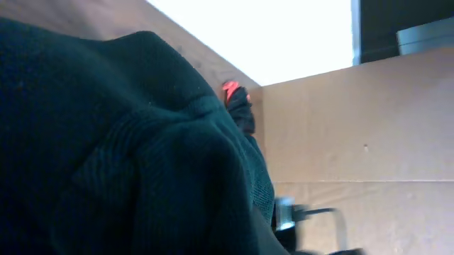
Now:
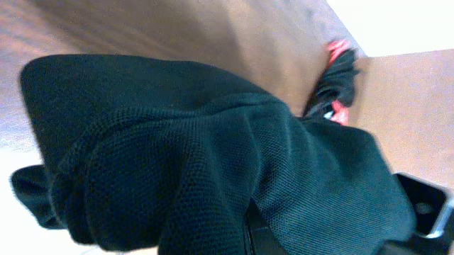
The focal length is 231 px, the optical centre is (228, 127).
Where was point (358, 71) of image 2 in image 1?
[252, 103]
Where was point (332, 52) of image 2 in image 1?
[227, 91]
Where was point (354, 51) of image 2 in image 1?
[244, 88]
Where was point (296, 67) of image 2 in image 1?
hidden
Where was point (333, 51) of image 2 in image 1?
[228, 90]
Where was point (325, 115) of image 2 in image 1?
hidden
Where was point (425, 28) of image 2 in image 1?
[292, 64]
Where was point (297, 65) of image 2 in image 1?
hidden
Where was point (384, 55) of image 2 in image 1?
[272, 85]
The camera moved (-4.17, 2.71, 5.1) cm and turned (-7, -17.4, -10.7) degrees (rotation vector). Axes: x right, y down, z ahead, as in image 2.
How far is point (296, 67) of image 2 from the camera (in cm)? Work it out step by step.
In image 1: hidden, so can't triangulate
Estimated depth ≈ 50.2 cm
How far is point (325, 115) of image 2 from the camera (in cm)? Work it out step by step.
In image 1: hidden, so can't triangulate
Estimated depth ≈ 53.9 cm
